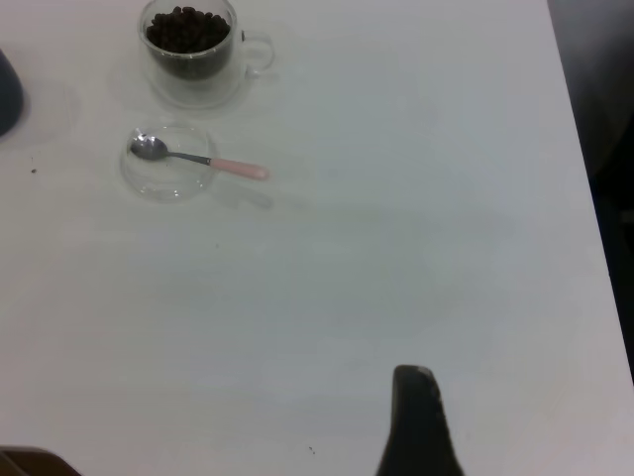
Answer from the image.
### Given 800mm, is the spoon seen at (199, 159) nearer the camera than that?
Yes

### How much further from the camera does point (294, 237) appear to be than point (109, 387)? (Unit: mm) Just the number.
70

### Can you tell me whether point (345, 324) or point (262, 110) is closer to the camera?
point (345, 324)

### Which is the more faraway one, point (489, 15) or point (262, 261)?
point (489, 15)

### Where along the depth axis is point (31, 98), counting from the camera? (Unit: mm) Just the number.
589

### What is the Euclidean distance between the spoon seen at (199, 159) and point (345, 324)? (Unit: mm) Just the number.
209

